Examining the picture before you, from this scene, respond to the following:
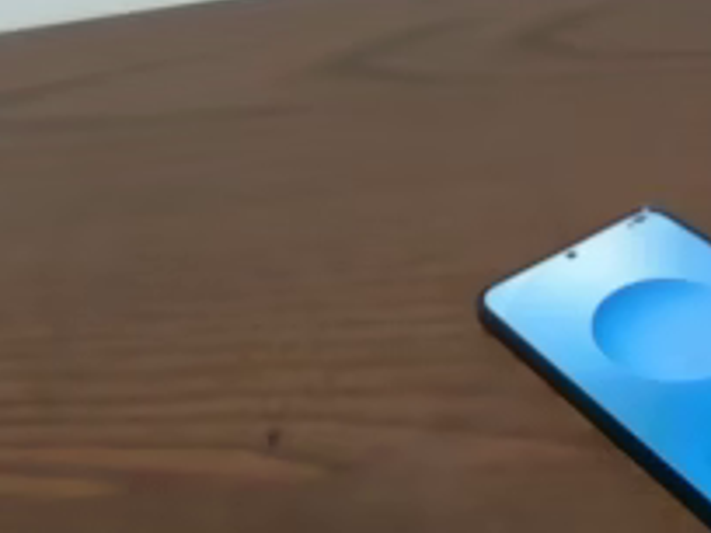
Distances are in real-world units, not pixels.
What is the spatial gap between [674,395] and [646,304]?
3.9 centimetres

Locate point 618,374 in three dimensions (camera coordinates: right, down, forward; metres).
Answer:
(0.073, 0.030, 0.330)

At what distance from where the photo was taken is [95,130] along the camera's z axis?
1.669 feet

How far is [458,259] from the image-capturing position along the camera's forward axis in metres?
0.395

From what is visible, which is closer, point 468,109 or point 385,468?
point 385,468

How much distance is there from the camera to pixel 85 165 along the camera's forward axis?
1.584 feet

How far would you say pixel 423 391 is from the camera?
346 mm

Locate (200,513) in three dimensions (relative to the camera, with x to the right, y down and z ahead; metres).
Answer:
(-0.044, 0.068, 0.319)

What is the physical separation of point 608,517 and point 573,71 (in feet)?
0.782

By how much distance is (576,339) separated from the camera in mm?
344

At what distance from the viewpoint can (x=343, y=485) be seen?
1.052 ft

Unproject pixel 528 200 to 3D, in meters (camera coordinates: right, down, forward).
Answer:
(0.061, -0.025, 0.416)

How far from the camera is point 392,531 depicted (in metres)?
0.306

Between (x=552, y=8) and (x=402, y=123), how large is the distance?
0.118 m

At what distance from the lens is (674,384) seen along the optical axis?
12.78 inches

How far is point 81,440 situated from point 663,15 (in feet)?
1.067

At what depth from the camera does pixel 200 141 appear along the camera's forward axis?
486mm

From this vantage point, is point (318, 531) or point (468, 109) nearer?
point (318, 531)

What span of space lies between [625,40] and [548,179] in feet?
0.369

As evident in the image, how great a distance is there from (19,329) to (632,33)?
0.967 ft
